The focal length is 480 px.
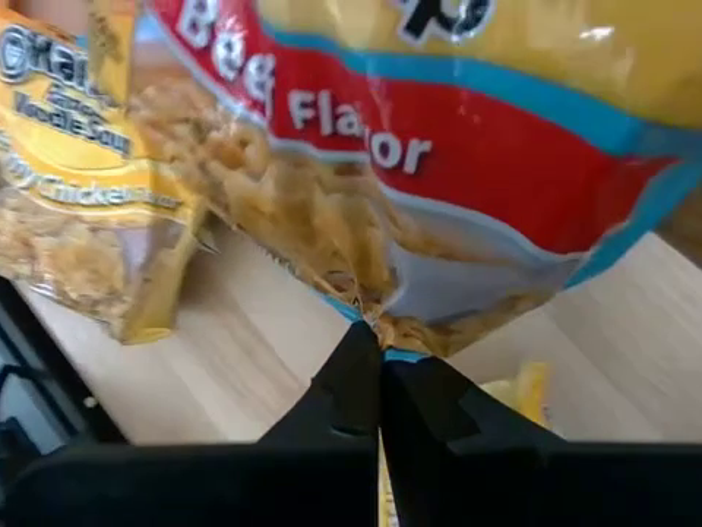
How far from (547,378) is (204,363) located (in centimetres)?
14.6

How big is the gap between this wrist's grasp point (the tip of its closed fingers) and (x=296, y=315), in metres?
0.10

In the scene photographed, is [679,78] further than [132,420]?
No

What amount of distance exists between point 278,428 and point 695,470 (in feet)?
0.14

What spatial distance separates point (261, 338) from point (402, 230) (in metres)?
0.15

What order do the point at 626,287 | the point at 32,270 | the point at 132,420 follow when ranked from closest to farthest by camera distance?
the point at 626,287
the point at 32,270
the point at 132,420

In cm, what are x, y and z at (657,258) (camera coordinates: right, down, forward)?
(10.7, -0.2, 16.6)

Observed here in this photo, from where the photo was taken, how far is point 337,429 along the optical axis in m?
0.06

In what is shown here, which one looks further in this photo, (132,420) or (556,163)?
(132,420)

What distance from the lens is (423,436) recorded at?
0.07 metres

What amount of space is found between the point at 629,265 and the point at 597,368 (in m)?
0.04

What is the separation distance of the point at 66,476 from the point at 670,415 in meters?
0.19

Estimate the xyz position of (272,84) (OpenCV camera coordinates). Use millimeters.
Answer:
(-11, -25, 65)

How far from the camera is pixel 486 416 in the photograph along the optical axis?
0.06 metres

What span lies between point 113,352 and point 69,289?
0.178ft

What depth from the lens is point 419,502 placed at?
0.08 m

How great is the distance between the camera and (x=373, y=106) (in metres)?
0.06

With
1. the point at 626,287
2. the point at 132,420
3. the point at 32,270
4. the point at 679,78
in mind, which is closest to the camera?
the point at 679,78

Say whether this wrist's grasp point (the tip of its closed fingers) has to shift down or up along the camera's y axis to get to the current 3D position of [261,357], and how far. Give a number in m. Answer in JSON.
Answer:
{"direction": "down", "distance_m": 0.023}

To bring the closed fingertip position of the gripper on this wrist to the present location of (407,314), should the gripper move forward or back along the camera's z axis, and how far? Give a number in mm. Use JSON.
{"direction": "back", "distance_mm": 27}

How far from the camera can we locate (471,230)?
0.06 meters

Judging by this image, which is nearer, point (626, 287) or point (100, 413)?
point (626, 287)

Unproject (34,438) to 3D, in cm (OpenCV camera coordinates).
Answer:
(-16.2, 8.9, 23.8)

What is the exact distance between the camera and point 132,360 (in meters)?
0.23

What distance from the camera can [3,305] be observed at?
0.24 m

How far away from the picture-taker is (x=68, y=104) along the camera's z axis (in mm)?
186

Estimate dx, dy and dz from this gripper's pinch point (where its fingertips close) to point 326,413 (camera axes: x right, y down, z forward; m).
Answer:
(-0.012, 0.002, -0.045)
